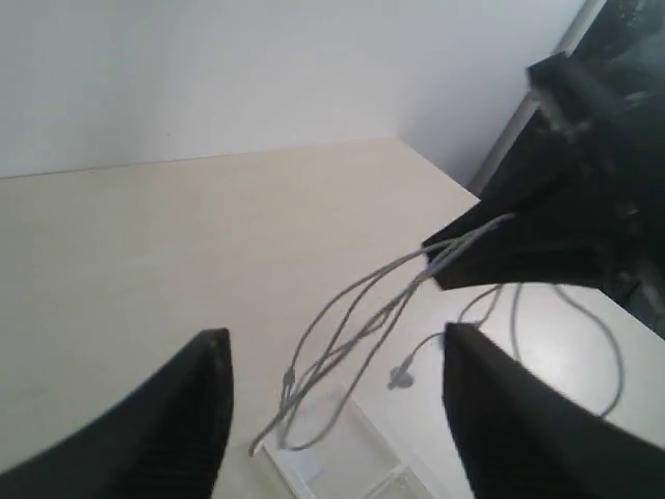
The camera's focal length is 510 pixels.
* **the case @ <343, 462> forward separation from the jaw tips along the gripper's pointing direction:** 10 inches
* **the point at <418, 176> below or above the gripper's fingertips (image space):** above
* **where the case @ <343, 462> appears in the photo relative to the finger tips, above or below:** below
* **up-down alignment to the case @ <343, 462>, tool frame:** down by 11 inches
